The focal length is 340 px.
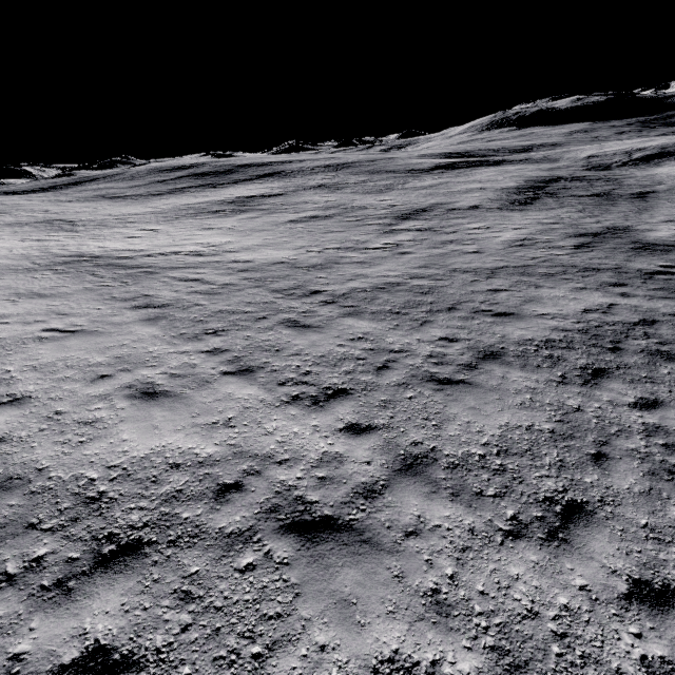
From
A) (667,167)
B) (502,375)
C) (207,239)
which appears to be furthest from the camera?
(667,167)

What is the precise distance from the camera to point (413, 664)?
3252 mm

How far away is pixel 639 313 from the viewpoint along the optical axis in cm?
984

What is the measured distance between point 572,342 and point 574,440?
3.76 metres

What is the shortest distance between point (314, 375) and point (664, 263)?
14.9 m

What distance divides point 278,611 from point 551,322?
956 centimetres

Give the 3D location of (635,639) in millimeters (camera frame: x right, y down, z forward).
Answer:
(3109, 3153, 3521)

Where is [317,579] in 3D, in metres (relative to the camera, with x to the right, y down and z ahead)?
(-0.22, 2.77, 3.87)

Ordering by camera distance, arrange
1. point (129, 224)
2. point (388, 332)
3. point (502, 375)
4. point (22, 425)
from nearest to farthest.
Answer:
point (22, 425), point (502, 375), point (388, 332), point (129, 224)

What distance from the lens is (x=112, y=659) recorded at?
3168 millimetres

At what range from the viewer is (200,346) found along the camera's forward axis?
841cm

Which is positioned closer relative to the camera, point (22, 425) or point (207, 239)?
point (22, 425)

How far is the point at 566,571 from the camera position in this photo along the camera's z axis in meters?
4.09

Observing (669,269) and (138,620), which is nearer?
(138,620)

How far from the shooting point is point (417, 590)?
12.6ft

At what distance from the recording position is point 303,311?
1045 cm

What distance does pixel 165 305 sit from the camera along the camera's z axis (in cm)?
1066

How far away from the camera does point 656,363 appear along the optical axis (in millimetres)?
7762

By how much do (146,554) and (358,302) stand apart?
8544 millimetres

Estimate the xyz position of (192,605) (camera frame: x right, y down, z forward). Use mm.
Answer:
(-1538, 2847, 3580)

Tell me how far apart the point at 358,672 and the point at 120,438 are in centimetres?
462

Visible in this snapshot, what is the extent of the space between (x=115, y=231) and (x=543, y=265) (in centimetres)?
2669

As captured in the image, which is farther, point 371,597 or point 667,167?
point 667,167
